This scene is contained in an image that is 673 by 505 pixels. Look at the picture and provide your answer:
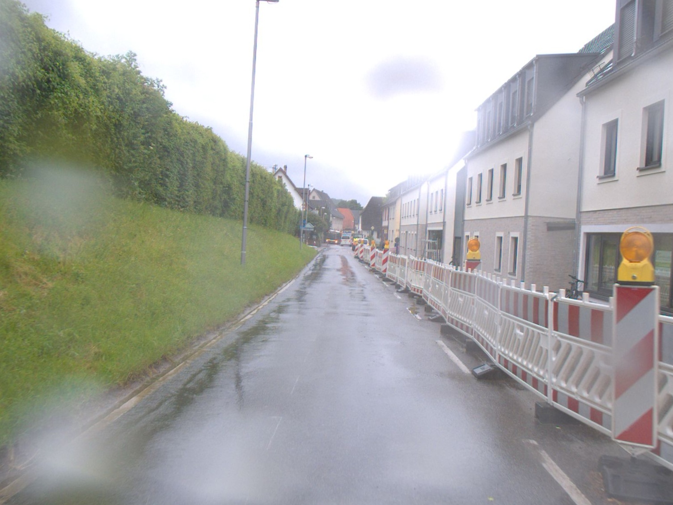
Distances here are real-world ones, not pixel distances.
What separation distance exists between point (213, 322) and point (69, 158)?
646 centimetres

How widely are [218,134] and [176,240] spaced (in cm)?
1726

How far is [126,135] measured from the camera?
768 inches

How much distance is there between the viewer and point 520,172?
91.5 feet

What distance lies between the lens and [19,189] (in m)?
10.9

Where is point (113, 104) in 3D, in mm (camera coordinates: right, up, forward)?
(-5762, 3633, 18497)

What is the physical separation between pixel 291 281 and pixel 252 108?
26.9 ft

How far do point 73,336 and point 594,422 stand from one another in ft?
16.8

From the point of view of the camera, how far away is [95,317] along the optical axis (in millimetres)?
8193

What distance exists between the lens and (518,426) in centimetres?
513

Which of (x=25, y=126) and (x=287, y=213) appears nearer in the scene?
(x=25, y=126)

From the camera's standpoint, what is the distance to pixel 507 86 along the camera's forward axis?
31.3 meters

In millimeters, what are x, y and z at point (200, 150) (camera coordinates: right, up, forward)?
(-5540, 3951, 29177)

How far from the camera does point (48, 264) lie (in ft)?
28.6

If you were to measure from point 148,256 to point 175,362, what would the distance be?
4368 mm

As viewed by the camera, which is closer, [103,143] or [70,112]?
[70,112]

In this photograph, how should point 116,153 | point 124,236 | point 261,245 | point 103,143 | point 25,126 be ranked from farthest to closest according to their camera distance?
1. point 261,245
2. point 116,153
3. point 103,143
4. point 25,126
5. point 124,236

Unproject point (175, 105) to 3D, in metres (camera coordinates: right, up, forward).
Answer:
(-5.15, 4.48, 22.91)

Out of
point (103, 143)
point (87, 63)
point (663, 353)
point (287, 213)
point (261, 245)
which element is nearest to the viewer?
point (663, 353)

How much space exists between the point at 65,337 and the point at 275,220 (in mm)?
58413

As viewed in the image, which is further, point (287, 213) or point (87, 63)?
point (287, 213)

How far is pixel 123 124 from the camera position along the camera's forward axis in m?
19.2

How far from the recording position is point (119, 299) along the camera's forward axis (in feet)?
31.4
